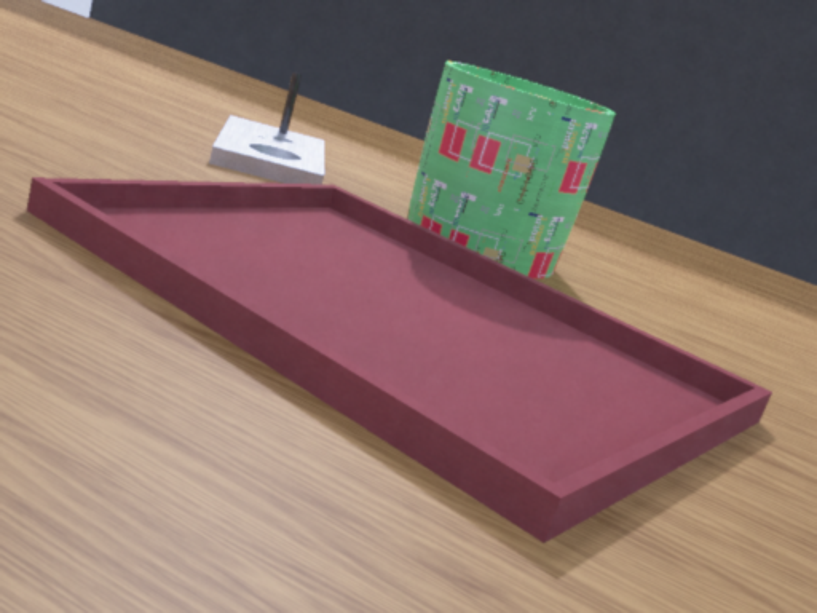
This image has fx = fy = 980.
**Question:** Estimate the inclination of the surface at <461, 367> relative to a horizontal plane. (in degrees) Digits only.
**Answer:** 0

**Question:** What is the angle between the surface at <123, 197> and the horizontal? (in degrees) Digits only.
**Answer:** 90

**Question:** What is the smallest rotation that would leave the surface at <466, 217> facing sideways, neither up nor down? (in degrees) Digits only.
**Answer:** 3

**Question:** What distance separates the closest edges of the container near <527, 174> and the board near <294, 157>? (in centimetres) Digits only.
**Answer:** 5.8

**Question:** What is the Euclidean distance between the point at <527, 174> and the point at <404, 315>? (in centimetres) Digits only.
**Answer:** 14.1

